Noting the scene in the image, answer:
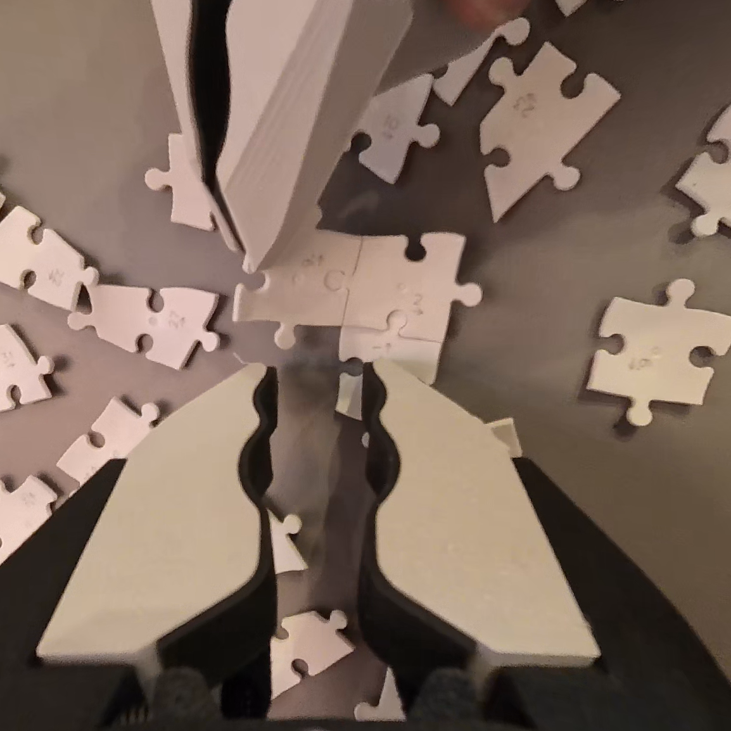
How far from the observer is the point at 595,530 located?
80 mm

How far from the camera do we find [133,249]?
0.493ft

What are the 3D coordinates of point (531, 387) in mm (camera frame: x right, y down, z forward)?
(45, 7, 146)

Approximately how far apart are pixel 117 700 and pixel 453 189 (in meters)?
0.135

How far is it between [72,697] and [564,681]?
0.186 feet

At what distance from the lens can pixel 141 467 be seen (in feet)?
0.282

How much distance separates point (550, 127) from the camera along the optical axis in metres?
0.141

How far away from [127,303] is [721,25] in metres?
0.169

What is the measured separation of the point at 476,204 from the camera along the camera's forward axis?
14.4 cm

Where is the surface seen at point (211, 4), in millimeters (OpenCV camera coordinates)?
(-27, -60, 90)

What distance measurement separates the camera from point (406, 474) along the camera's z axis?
0.291 ft

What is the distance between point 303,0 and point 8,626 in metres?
0.090

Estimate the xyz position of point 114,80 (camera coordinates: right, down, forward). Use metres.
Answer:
(-0.073, -0.081, 0.148)

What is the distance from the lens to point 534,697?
0.187 ft

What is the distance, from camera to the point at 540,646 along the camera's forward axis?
62 millimetres

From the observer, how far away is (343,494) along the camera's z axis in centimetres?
15.0
